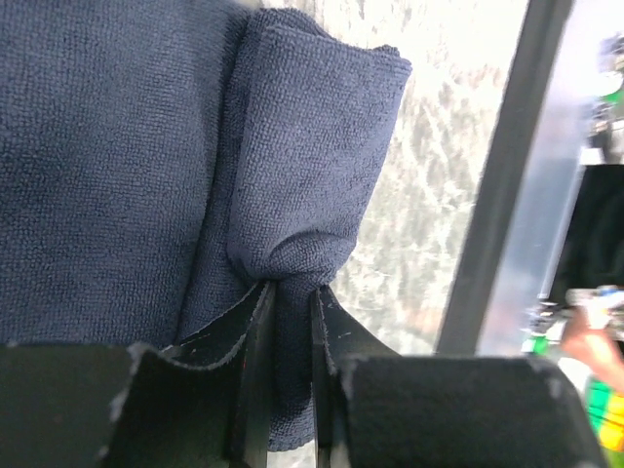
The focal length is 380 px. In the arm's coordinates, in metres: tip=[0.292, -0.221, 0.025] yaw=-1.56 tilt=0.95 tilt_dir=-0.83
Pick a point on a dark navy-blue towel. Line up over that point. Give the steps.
Dark navy-blue towel: pixel (193, 146)
Spot straight below the gripper: (269, 270)
Gap right in the image ≈ -0.032 m
Gap up in the image ≈ 0.052 m
Image right, in the arm's axes = (cos(yaw), sin(yaw)) = (cos(-1.56), sin(-1.56)) = (0.011, -1.000)
Image up, in the arm's axes = (-sin(yaw), cos(yaw)) = (1.000, 0.011)
Move = gap right * image right + gap up * image up = -0.032 * (0.011, -1.000) + 0.052 * (1.000, 0.011) = (0.052, 0.033) m
Goal = tip + move = (0.292, -0.221) + (0.052, 0.033) = (0.344, -0.188) m
Distance to move = sqrt(0.052^2 + 0.033^2) = 0.062 m
Lined up before the move (within 0.02 m)? 0.062 >= 0.02, so no
